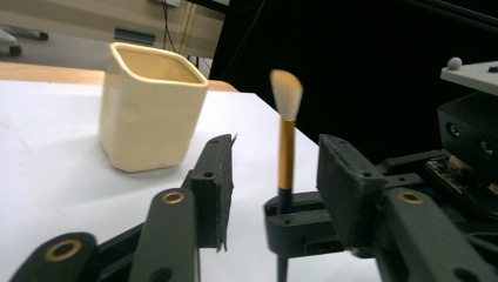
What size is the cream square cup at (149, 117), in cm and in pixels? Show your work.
Actual size ≈ 13.1 cm
Endpoints: (141, 170), (161, 49)
Size in the image = √((161 − 141)² + (170 − 49)²) = 123 px
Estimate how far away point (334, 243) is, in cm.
12.7
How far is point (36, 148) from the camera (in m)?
0.241
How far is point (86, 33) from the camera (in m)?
1.202
